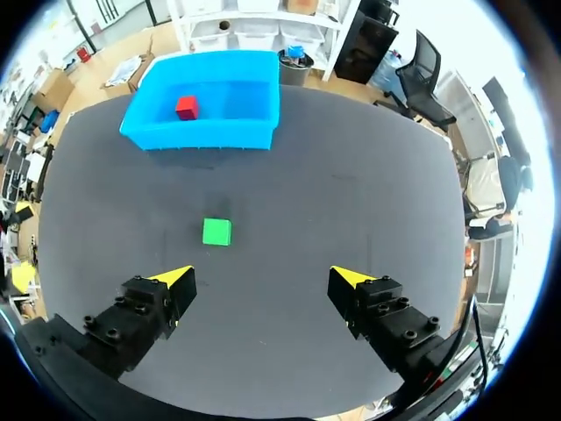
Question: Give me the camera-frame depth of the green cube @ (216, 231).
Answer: That's 8.1 inches.

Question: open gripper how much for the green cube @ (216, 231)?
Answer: About 1.4 inches, judging by the image.

